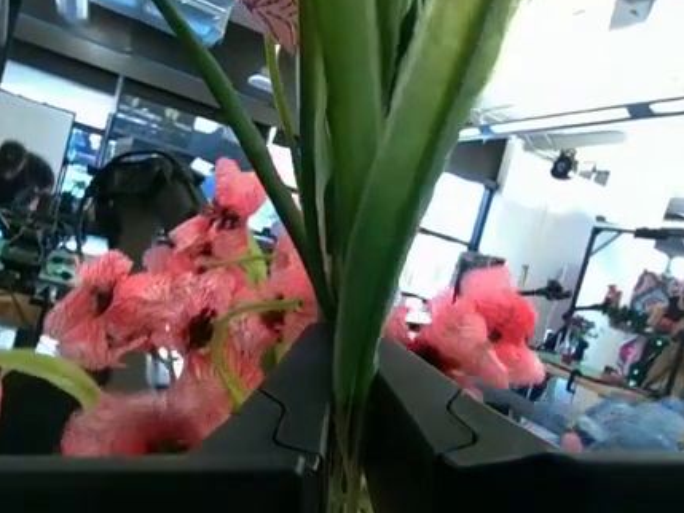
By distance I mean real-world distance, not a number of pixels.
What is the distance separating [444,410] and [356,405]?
0.019 meters

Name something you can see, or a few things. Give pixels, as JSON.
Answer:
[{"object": "pink spray", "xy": [193, 314]}, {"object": "pink blossoms", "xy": [480, 325]}]

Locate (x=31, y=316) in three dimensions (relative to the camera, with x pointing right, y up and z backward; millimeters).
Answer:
(-864, -166, -1371)

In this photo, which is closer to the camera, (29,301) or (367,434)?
(367,434)

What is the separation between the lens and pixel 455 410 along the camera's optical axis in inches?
2.74

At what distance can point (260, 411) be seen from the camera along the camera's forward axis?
0.221 ft

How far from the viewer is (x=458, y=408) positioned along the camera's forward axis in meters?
0.070

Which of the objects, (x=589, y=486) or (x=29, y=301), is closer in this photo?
(x=589, y=486)

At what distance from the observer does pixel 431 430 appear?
6.4cm

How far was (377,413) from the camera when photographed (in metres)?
0.083

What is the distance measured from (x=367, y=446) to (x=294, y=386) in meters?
0.023

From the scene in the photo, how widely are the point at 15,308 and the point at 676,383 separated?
12.254ft

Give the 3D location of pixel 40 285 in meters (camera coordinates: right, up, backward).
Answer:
(-0.896, -0.087, -1.470)

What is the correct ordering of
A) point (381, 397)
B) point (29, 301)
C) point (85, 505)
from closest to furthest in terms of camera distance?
point (85, 505)
point (381, 397)
point (29, 301)

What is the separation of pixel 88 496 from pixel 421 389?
51 millimetres

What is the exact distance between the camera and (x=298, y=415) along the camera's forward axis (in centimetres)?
6.7

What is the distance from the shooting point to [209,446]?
0.059 m

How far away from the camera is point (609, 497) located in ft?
0.118
